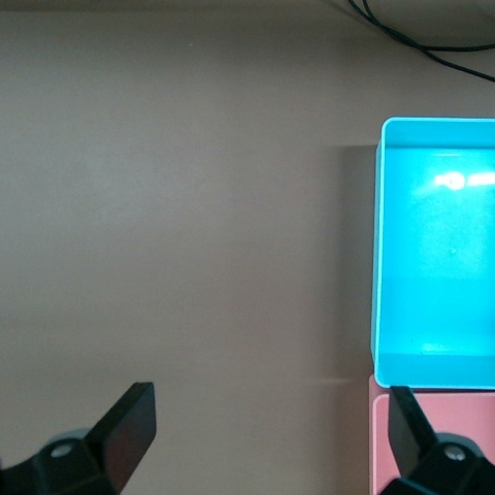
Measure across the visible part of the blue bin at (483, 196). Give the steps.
True size ≈ 32.3 cm
Edge pixels: (476, 388), (484, 120)
Apparent size = √((484 − 476)² + (388 − 120)²) = 268 px
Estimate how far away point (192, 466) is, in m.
0.59
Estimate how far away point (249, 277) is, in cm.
57.8
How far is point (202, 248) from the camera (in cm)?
57.8
